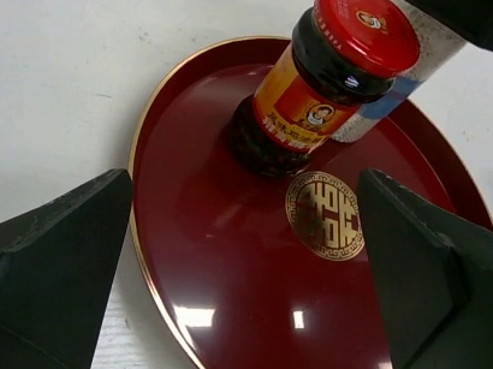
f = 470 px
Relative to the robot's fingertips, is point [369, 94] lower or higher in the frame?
higher
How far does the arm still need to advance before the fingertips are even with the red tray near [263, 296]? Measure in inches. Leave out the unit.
0.8
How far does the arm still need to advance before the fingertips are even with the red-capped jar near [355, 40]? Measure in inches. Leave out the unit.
4.0
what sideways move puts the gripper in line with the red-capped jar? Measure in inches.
right by 2.1
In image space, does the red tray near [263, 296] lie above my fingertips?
no
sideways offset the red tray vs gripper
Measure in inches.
right by 0.4
